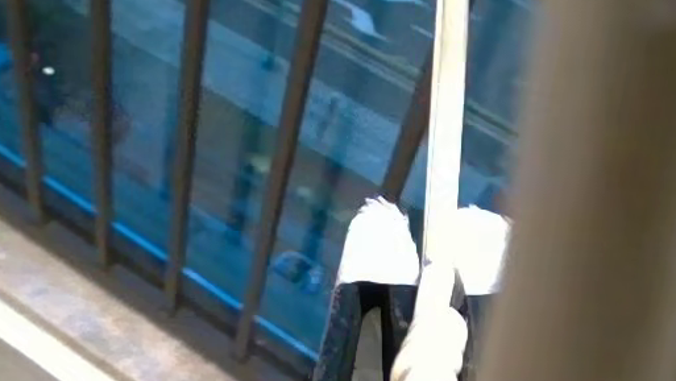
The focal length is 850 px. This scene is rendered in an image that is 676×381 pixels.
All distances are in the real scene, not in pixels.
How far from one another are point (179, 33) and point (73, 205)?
492mm

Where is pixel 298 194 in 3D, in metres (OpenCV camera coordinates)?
(-0.046, 0.008, 1.000)

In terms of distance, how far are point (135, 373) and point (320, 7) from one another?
703 millimetres

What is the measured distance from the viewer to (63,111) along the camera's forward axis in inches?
46.47

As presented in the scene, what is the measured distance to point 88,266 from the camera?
133.2 cm

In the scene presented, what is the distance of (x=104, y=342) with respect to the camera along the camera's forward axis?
1.288m

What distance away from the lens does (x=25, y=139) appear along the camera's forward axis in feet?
4.058

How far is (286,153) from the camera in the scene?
954mm

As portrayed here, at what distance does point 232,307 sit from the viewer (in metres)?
1.227

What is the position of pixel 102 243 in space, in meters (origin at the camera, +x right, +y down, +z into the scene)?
(-0.355, 0.083, 1.283)

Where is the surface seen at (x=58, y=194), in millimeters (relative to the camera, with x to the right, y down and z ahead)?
(-435, 10, 1333)

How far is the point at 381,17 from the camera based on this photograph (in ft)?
2.554

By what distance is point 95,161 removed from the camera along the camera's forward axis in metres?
1.175

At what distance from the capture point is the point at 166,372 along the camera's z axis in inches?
50.00
